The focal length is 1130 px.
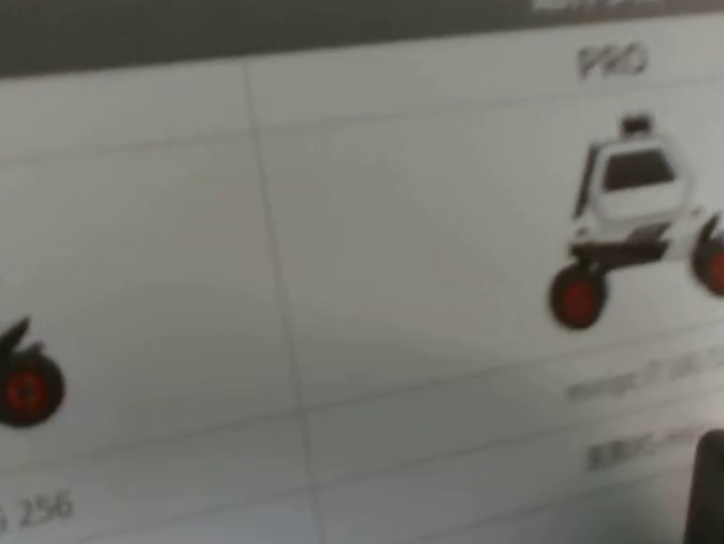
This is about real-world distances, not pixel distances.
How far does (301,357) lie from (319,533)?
0.019 metres

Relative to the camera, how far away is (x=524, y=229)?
0.136m

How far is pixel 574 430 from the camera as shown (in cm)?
13.8

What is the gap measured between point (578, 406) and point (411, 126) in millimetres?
39

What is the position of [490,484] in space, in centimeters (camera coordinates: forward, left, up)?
(13.3, -1.5, -2.5)

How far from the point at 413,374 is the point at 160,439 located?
0.097 feet

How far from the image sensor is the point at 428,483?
13.0 cm

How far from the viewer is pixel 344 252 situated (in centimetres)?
12.7

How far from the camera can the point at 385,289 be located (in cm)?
12.9

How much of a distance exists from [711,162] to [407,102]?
0.143ft

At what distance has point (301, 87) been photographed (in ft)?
0.413

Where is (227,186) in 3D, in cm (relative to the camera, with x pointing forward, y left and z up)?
(12.2, 1.5, 0.9)

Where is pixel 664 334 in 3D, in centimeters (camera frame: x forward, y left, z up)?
(14.3, -3.8, -0.8)

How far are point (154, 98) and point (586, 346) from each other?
0.195ft

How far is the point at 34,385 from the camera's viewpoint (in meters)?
0.115

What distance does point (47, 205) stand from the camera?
0.116 m

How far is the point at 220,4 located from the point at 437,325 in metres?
0.044

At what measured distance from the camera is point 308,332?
0.411 feet
